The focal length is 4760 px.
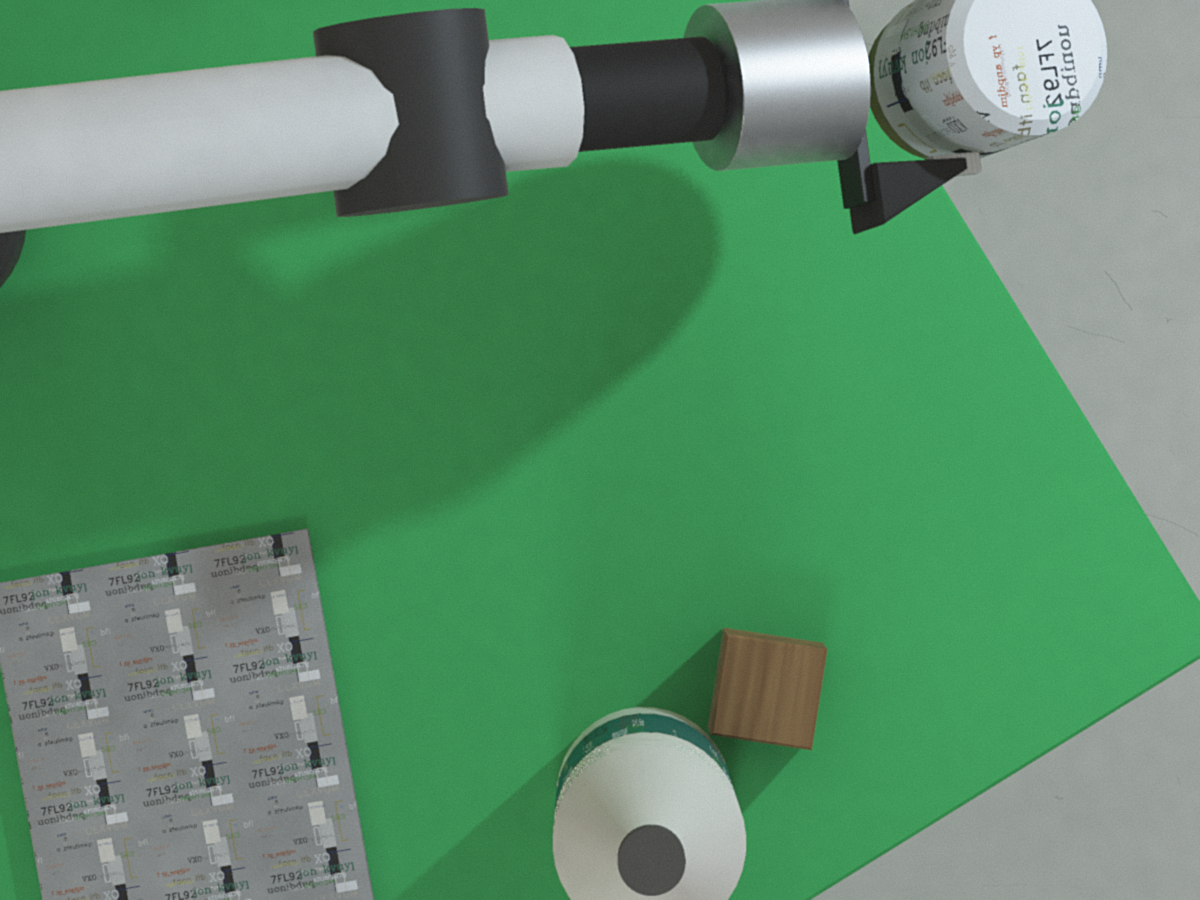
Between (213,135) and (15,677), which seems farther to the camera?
(15,677)

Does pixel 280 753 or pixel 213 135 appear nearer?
pixel 213 135

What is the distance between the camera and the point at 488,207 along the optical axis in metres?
2.387

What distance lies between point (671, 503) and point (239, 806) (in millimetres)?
265

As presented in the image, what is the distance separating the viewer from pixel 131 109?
197.9 cm

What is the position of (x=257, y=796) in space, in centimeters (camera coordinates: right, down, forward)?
(-17.2, 17.4, 238.4)

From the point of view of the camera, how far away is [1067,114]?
213.1 centimetres

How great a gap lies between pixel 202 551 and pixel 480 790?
184 millimetres

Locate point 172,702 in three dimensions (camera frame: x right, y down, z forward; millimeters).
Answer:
(-214, 127, 2383)

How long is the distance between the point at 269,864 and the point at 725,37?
0.528 metres

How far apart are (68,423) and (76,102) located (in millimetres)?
443

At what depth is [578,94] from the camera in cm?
207.7

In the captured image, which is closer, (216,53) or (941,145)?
(941,145)

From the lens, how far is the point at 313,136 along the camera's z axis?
6.629 ft

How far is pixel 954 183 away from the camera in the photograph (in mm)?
3145

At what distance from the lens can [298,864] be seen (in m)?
2.385

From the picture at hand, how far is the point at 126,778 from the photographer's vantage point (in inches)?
93.86
